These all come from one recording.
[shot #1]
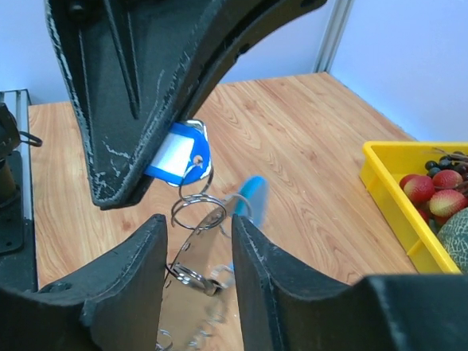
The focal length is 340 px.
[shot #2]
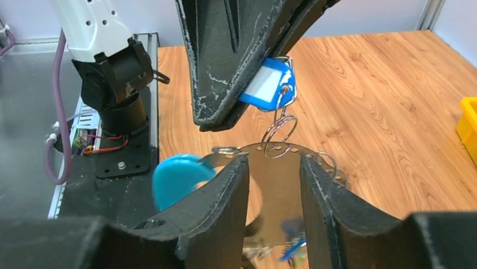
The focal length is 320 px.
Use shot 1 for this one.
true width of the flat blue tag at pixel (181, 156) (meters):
0.021
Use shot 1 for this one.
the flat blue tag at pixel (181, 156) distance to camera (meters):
0.125
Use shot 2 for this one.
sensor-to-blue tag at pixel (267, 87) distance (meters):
0.136
